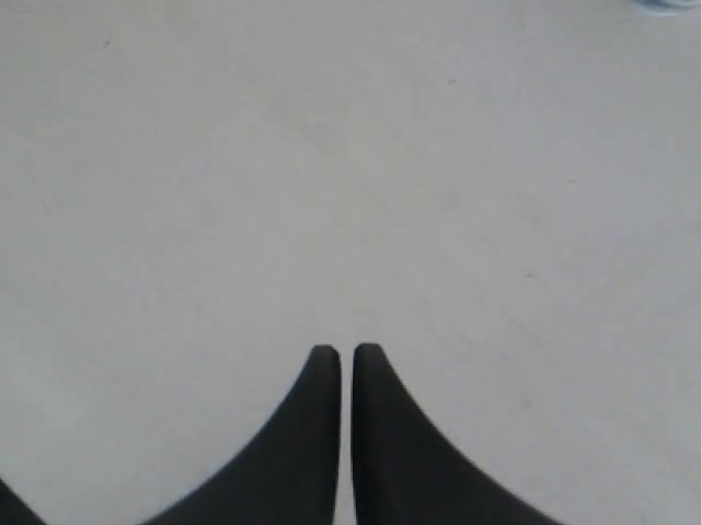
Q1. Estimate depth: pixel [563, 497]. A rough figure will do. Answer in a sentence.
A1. Along the camera's viewing axis, pixel [563, 497] is 229 mm out.

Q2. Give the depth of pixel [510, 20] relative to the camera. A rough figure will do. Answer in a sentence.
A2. Measured from the camera, pixel [510, 20] is 194 mm away.

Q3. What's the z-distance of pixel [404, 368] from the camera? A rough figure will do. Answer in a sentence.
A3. The depth at pixel [404, 368] is 228 mm.

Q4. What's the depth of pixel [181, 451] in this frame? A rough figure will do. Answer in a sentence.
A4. The distance between the lens and pixel [181, 451] is 252 mm.

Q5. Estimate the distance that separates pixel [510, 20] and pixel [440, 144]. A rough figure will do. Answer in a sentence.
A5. The straight-line distance between pixel [510, 20] and pixel [440, 144] is 49 mm.

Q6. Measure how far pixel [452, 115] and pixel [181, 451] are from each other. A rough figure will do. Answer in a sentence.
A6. The distance of pixel [452, 115] from pixel [181, 451] is about 192 mm.

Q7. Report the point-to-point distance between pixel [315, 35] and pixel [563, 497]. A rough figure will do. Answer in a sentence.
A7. A string stretched from pixel [315, 35] to pixel [563, 497] would measure 213 mm.

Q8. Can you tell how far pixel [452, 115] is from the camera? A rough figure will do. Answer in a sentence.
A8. Pixel [452, 115] sits 204 mm from the camera.

